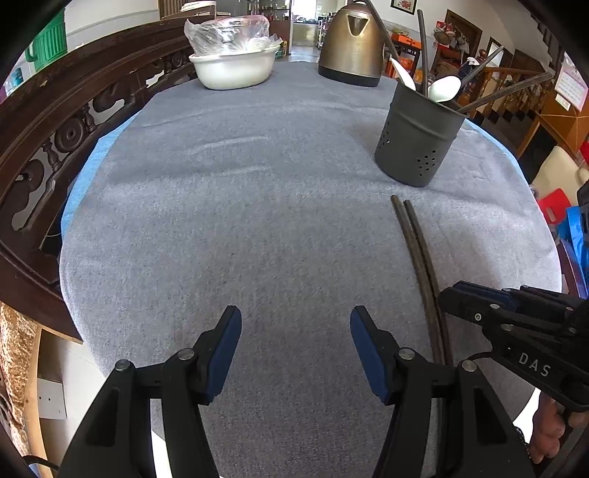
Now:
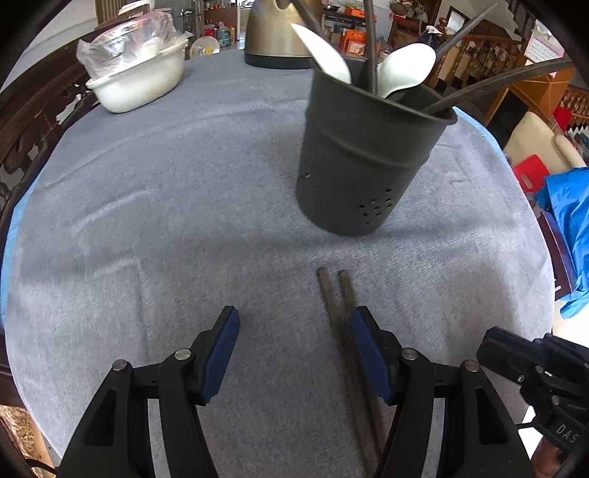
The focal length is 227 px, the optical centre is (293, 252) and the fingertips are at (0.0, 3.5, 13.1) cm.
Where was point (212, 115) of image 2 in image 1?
[308, 104]
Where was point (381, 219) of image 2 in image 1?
[428, 177]
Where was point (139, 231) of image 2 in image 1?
[266, 156]
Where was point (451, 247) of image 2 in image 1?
[473, 208]
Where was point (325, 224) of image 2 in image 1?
[394, 174]
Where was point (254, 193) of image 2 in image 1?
[348, 152]
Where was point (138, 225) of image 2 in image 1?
[263, 153]
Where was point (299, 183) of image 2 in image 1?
[380, 149]
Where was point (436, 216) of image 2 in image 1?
[462, 191]
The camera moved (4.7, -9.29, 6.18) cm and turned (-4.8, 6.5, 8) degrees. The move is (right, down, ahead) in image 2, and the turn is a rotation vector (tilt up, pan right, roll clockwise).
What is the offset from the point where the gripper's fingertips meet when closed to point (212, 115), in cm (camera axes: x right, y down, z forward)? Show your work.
Match in image 1: (308, 104)
Lens distortion: too large to triangulate
Depth ≈ 21.4 cm
Right of the camera ≈ -9.4 cm
Down from the camera ≈ -15.8 cm
Offset = (right, down, depth) − fingertips = (-9.4, -15.8, 21.4) − (0.0, 3.5, 13.1) = (-9.4, -19.3, 8.3) cm
Between the fingers? no
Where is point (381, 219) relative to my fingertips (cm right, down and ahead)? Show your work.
Match in image 1: (428, 177)
Lens distortion: too large to triangulate
Depth ≈ 14.1 cm
Right of the camera ≈ 5.8 cm
Down from the camera ≈ -2.2 cm
Offset = (right, down, depth) − fingertips = (5.8, -2.2, 14.1) − (0.0, 3.5, 13.1) = (5.8, -5.7, 1.0) cm
Between the fingers? no
